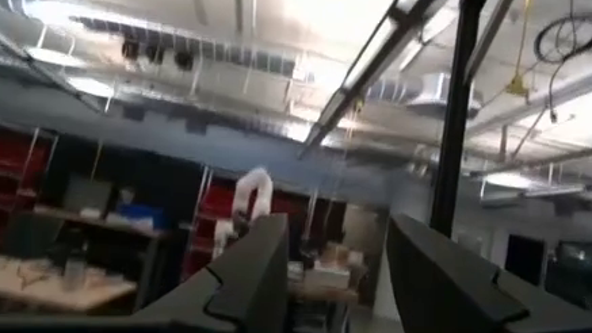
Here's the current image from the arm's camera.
Operator: Point (552, 210) — depth in metres? Round it.
Robot: Looks like 5.2 meters.
Operator: Estimate depth: point (41, 35). (in metres) Round it.
Robot: It's 4.3 meters away.
Operator: I want to know how far point (146, 119) is from the camera. (in metres) Round it.
Robot: 5.2 meters, roughly.
Operator: Is it point (254, 52) or point (301, 2) that's farther from the camera?
Robot: Probably point (254, 52).
Operator: Give me the direct distance from point (254, 52) to point (41, 35). (in metres) Round it.
Robot: It's about 2.1 meters.
Operator: How far from the camera would you say point (427, 126) is in metres? Round it.
Robot: Looks like 4.9 meters.
Operator: How far into the scene is point (302, 149), counting from the camera in metres? Round it.
Robot: Roughly 5.3 meters from the viewpoint.
